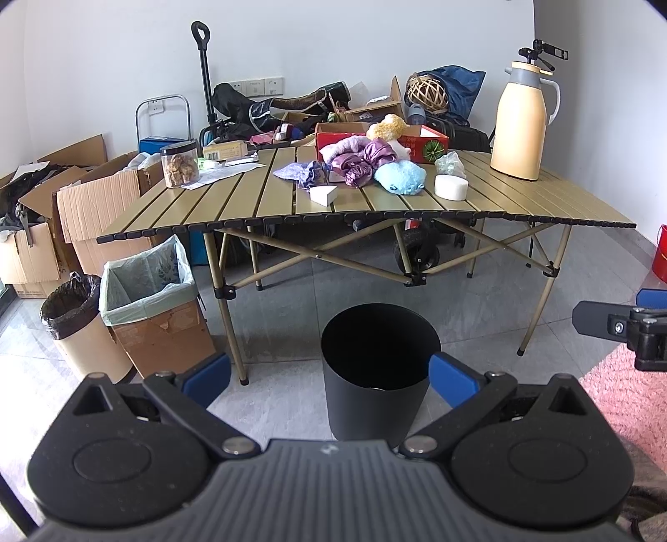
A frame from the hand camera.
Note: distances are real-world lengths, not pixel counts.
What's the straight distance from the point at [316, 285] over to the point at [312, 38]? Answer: 113.4 centimetres.
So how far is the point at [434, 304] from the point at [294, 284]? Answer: 51.3 centimetres.
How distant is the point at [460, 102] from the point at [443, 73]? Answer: 17.3 centimetres.
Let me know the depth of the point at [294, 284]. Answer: 115.3 centimetres.
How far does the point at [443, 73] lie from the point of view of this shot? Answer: 114.3 centimetres.
